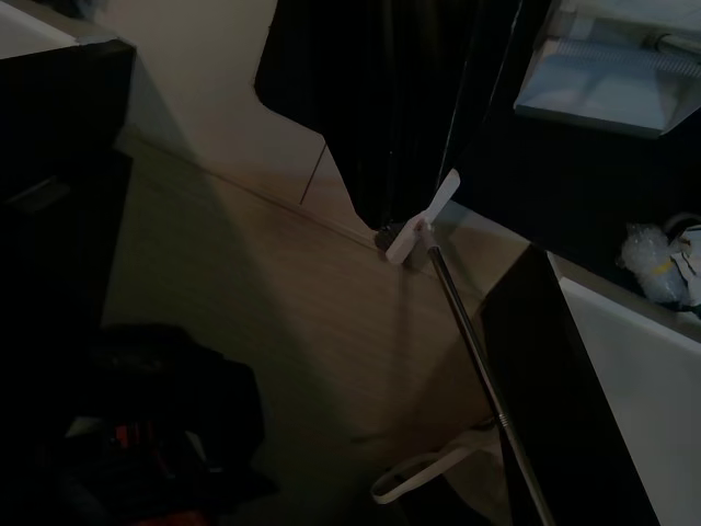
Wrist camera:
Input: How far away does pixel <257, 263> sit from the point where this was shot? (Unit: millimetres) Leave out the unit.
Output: 907
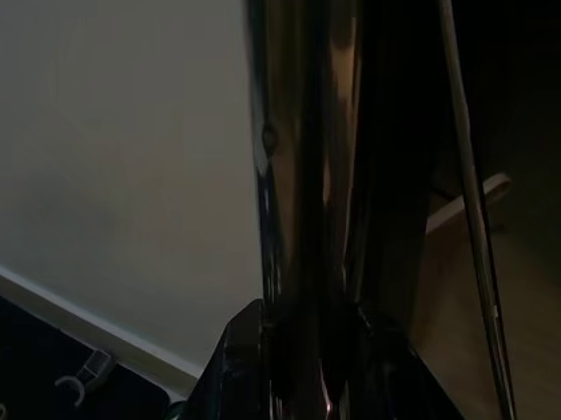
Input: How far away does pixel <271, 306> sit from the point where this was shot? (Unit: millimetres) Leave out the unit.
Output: 98
